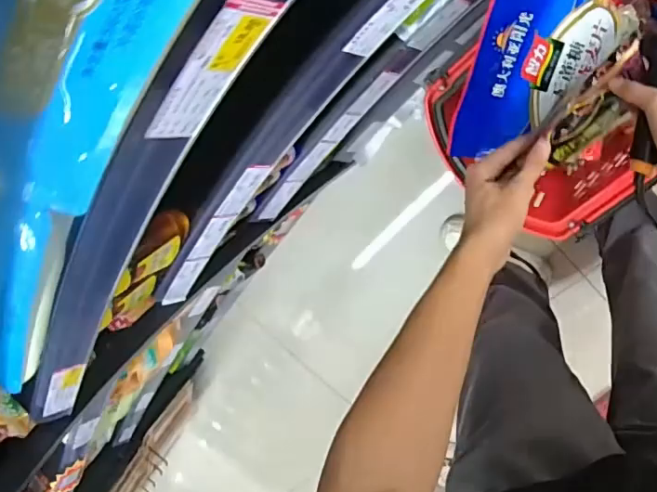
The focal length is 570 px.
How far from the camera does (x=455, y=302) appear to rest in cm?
45.8

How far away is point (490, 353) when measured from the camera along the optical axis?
2.634ft

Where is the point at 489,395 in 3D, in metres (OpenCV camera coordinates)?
(0.205, 0.192, 0.696)

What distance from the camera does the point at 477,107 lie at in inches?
26.42

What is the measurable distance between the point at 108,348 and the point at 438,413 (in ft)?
1.489

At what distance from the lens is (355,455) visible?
37.9 cm

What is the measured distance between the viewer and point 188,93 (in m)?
0.309

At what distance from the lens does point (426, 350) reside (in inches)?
17.16

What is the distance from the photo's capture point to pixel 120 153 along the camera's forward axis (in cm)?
31.9

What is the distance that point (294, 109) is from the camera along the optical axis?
1.845 feet

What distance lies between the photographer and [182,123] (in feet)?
1.077

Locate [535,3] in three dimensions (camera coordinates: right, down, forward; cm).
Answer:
(22.5, -30.6, 62.8)

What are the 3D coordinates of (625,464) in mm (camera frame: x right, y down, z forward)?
(271, 204, 452)
